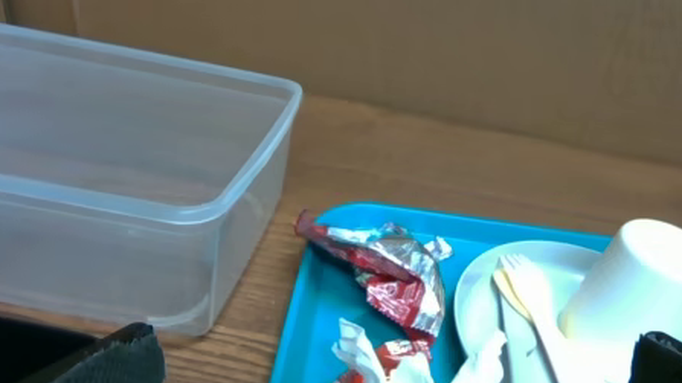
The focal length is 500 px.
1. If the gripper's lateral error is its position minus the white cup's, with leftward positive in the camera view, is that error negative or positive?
positive
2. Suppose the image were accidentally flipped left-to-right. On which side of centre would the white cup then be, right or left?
left
